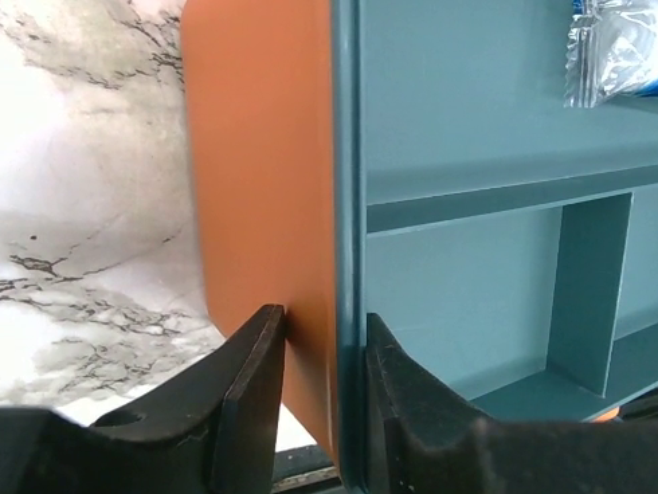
Depth reading at the spot at pixel (173,198)? Report lengths in cm. Tell me briefly.

The z-distance from the camera to the spot at pixel (173,198) is 21.8 centimeters.

Quick one: depth of the spot at pixel (113,298)? Report lengths in cm. Tell me briefly.

The depth of the spot at pixel (113,298) is 21.4 centimeters.

I want to know how far the spot at pixel (58,211) is from the camera. Report lengths in cm. Tell me briefly.

The spot at pixel (58,211) is at a depth of 19.7 centimeters.

